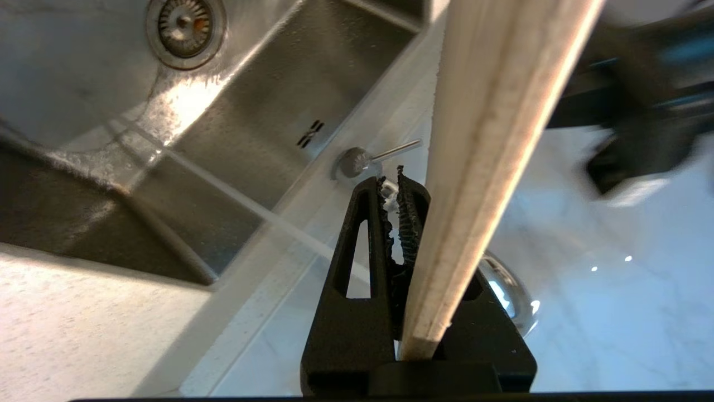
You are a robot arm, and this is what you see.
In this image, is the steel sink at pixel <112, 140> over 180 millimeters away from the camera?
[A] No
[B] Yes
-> [B] Yes
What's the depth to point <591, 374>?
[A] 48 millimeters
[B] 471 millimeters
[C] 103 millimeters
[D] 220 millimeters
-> [B] 471 millimeters
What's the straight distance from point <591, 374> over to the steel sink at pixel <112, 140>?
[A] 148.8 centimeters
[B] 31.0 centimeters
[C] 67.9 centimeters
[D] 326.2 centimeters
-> [C] 67.9 centimeters
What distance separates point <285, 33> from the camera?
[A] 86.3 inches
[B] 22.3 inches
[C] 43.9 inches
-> [B] 22.3 inches
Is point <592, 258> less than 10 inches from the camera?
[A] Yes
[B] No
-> [B] No
